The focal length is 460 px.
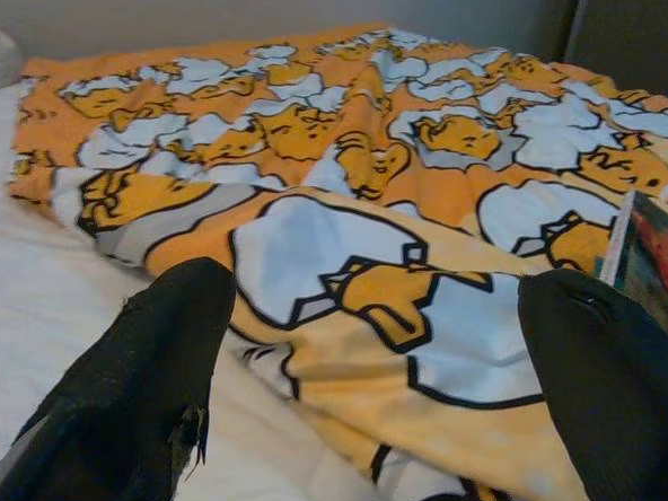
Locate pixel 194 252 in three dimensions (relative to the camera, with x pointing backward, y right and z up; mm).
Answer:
(-313, -95, -1)

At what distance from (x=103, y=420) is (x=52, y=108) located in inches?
31.96

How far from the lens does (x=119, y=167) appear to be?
0.536 m

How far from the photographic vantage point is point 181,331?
7.5cm

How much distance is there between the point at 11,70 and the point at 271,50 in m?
0.487

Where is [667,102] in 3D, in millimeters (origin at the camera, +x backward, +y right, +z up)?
(-659, 485, 216)

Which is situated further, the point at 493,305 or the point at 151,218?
the point at 151,218

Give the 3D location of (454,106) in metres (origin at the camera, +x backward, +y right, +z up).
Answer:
(-0.667, 0.175, 0.210)

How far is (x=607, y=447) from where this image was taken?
70 millimetres

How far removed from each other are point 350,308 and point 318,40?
89.9 cm

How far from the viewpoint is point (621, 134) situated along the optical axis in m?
0.561

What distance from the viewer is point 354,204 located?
0.369 metres

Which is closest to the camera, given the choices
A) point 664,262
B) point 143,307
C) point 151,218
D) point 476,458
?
point 143,307

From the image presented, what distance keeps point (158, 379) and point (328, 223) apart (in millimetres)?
276

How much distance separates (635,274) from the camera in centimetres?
25.2

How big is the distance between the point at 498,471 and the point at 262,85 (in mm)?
707

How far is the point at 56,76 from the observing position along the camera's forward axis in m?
0.833

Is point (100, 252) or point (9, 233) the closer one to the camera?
point (100, 252)

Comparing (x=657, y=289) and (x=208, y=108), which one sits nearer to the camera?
(x=657, y=289)

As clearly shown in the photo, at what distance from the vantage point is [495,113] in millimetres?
638

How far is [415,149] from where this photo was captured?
54.6 centimetres

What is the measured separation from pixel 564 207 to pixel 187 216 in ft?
1.115

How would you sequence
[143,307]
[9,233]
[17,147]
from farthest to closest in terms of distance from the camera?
[17,147]
[9,233]
[143,307]
